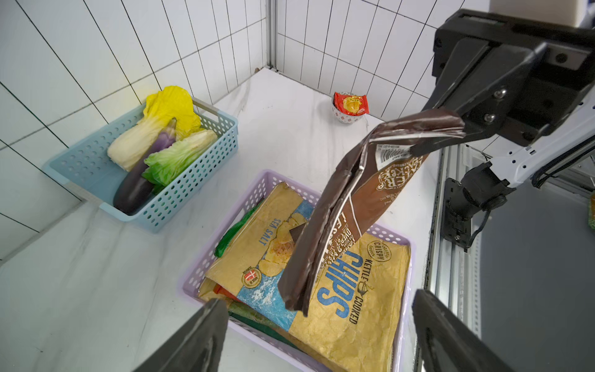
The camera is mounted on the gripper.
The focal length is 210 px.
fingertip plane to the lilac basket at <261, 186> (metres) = 0.334
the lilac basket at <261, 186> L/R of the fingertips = left
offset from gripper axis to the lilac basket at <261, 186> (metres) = left by 0.098; down by 0.112
